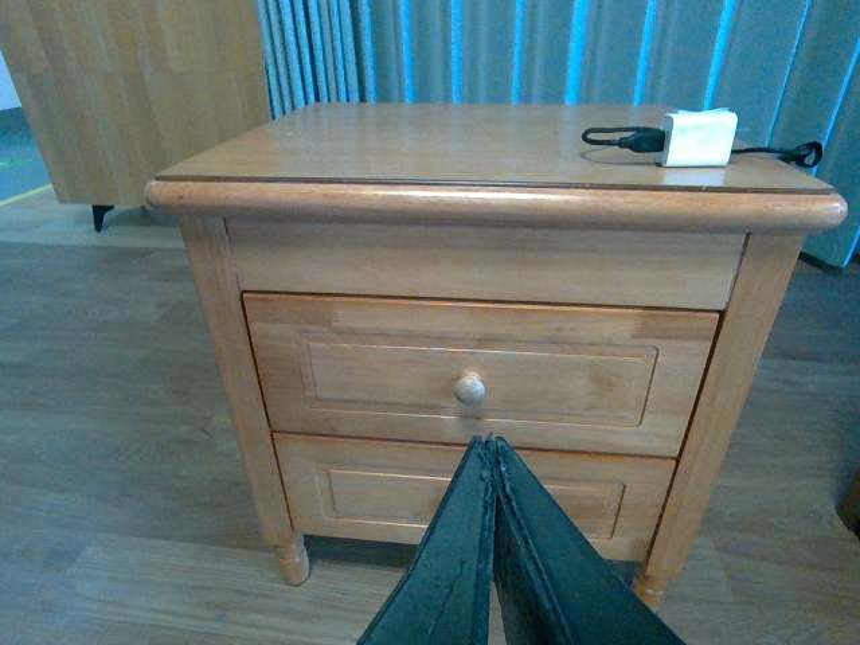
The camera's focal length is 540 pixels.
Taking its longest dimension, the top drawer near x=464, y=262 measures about 36.6 cm.
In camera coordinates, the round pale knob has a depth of 42.9 cm.
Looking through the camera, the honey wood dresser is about 40.1 cm away.
